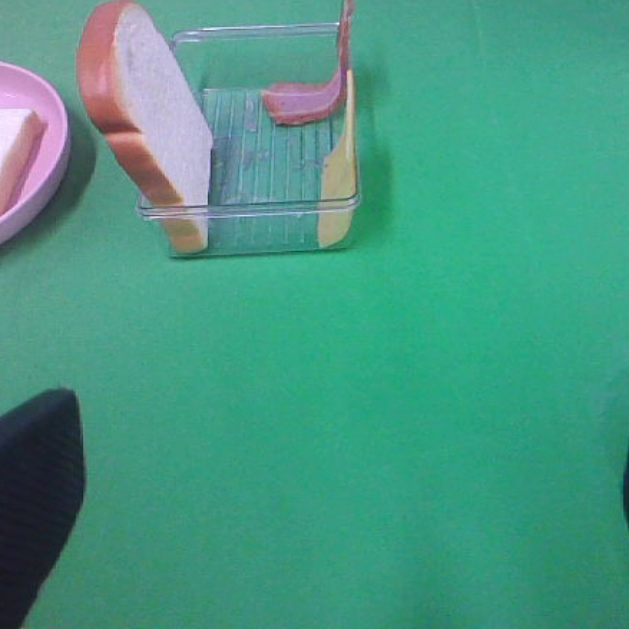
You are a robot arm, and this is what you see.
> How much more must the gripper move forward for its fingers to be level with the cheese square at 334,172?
Close to 36.4 cm.
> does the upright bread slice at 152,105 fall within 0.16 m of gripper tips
No.
